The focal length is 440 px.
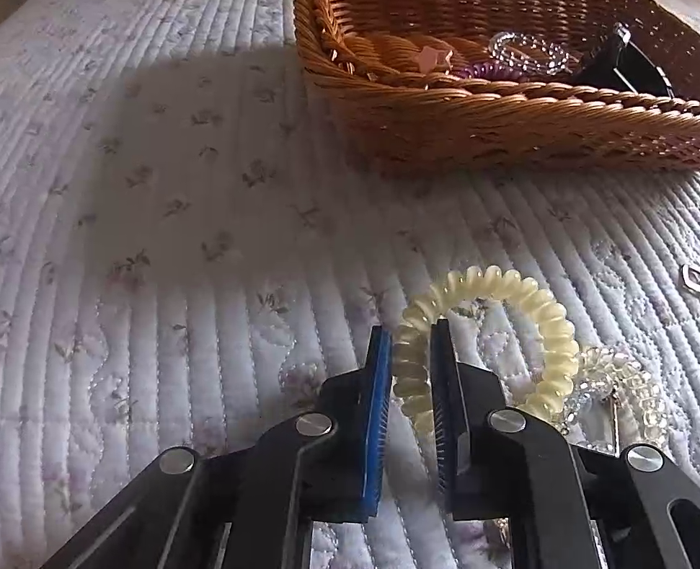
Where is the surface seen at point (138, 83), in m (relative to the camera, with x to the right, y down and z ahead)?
(-0.131, -0.114, 0.226)

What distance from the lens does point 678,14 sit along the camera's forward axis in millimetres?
504

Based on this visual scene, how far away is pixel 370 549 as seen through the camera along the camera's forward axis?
0.351 feet

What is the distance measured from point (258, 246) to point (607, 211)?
0.158 metres

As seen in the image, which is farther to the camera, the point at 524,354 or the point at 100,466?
the point at 524,354

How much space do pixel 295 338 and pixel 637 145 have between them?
177 millimetres

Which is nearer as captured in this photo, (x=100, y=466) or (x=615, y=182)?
(x=100, y=466)

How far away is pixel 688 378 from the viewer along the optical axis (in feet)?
0.443

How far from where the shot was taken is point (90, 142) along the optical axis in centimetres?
19.3

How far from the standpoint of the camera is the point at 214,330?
143 mm

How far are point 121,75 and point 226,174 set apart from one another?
132 mm

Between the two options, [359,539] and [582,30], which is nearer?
[359,539]

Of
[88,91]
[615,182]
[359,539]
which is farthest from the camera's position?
[88,91]

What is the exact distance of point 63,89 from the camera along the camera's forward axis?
223mm

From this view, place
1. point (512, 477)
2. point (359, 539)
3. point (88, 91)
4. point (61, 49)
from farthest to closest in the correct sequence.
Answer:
point (61, 49), point (88, 91), point (359, 539), point (512, 477)

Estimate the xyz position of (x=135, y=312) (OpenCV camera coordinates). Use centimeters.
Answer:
(-7.6, 1.2, 14.4)

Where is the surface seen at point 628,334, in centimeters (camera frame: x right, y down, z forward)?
(10.6, 2.3, 14.6)

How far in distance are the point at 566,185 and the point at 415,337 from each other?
0.122 meters

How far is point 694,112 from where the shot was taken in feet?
0.465

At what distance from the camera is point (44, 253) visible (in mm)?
154

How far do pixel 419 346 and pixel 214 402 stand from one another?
64 mm

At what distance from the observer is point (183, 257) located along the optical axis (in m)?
0.158

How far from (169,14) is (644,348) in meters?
0.380
